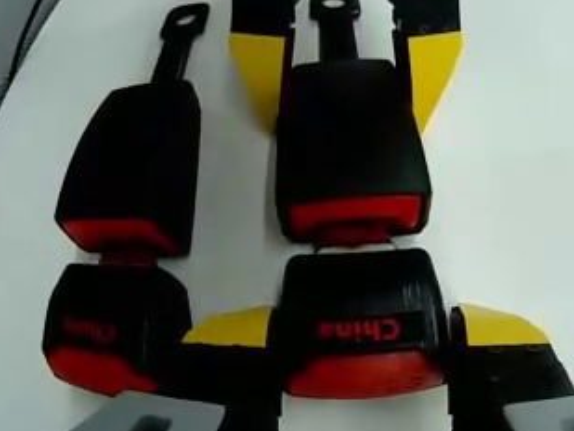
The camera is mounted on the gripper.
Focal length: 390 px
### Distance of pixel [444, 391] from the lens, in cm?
Around 11.6 cm.

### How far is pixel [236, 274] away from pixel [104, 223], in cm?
5.1 cm

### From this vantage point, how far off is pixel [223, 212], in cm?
The camera is 15.5 cm from pixel [223, 212].

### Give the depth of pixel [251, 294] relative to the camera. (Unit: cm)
About 14.0 cm from the camera.

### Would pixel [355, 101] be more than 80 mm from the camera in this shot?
yes

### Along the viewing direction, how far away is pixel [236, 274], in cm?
14.4 cm from the camera.

